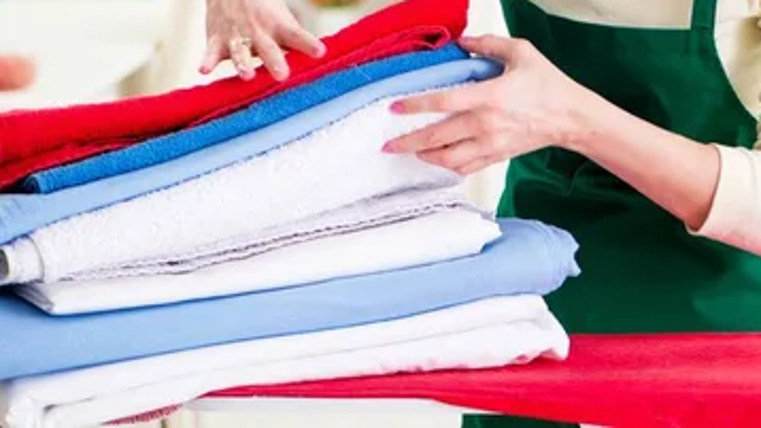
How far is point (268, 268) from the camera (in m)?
1.975
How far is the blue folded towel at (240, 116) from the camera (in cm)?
199.2
